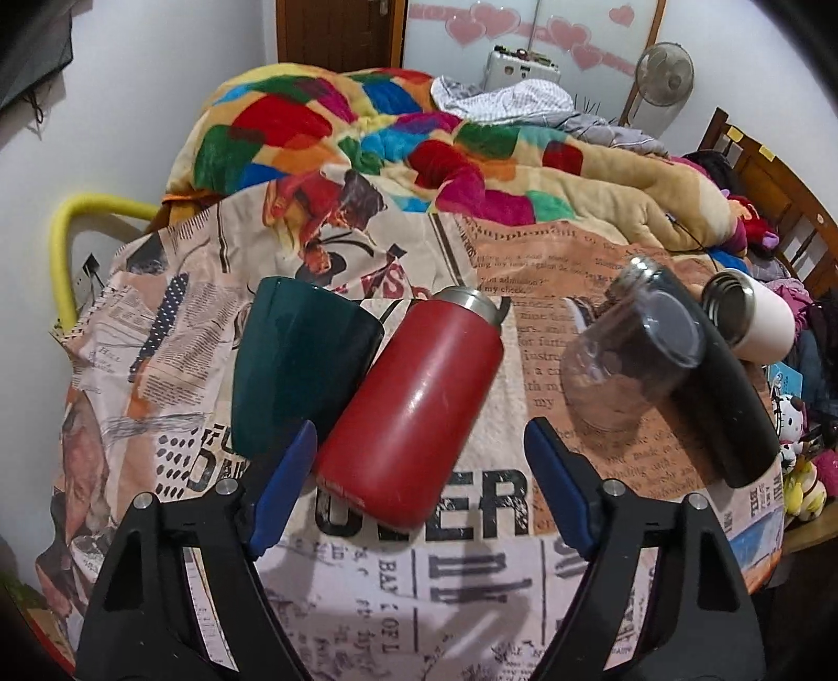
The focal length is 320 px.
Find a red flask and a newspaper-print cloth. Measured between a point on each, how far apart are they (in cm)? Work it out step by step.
Red flask: at (388, 457), depth ≈ 12.5 cm
Newspaper-print cloth: at (470, 596), depth ≈ 13.4 cm
Difference in the image plane ≈ 10.4 cm
Depth difference = 13.4 - 12.5 = 0.9 cm
Distance = sqrt(difference in the image plane^2 + depth difference^2) = sqrt(10.4^2 + 0.9^2) = 10.4 cm
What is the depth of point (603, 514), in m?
0.061
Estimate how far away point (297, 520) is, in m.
0.152
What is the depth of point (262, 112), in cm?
39.8
